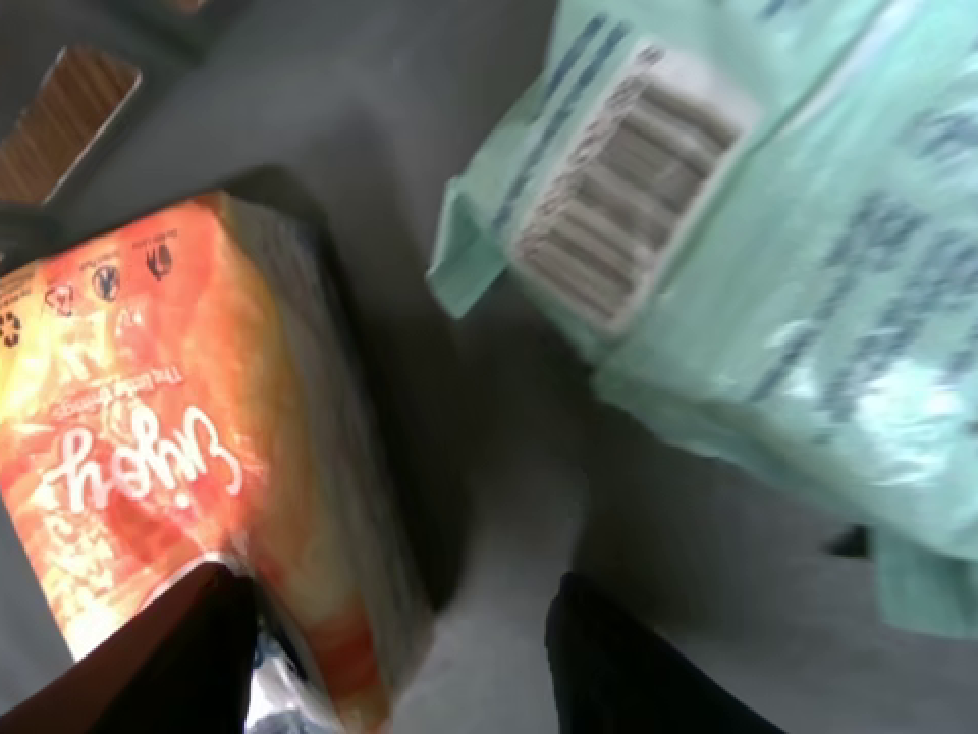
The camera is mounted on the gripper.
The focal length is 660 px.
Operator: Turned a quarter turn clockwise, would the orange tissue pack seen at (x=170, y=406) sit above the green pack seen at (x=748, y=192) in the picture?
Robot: yes
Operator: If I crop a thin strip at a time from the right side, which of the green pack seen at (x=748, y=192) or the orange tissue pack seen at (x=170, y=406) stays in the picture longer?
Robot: the orange tissue pack
